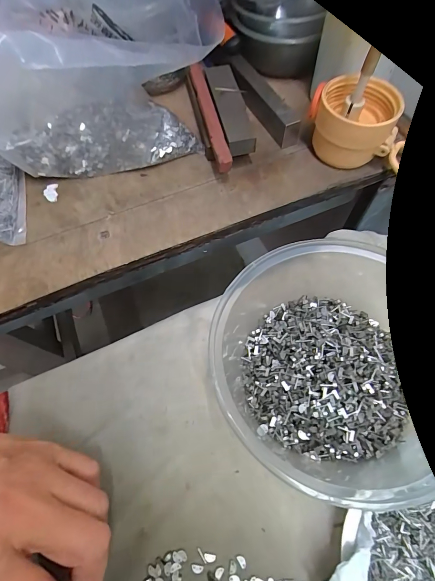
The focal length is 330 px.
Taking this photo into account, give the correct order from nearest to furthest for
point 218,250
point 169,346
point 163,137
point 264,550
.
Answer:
point 264,550, point 169,346, point 163,137, point 218,250

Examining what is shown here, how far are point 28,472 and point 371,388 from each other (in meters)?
0.195

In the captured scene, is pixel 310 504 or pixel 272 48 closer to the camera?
pixel 310 504

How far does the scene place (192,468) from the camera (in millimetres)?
209

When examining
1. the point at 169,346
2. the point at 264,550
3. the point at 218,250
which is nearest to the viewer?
the point at 264,550

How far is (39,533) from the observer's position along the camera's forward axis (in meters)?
0.150

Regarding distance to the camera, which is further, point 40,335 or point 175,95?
point 175,95

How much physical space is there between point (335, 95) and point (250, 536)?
33.2 centimetres

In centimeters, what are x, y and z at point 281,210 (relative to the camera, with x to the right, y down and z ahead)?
(5.5, -6.9, 27.9)

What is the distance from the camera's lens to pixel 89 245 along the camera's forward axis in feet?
0.869

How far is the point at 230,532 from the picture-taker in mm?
194

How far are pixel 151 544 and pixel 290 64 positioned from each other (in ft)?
1.378

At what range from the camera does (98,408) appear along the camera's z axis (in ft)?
0.748

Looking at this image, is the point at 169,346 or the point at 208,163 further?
the point at 208,163

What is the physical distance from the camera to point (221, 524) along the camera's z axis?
0.195 m

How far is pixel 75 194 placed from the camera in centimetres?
28.9

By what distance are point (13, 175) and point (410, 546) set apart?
1.310 ft

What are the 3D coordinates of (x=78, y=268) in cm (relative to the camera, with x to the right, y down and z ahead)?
(-10.8, -1.7, 25.4)

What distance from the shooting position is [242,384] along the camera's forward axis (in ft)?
0.745

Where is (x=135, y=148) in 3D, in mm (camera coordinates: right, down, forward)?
(-75, -129, 295)

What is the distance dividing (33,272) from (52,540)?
17.7cm

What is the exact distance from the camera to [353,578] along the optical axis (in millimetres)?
154

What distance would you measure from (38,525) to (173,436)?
8.7cm
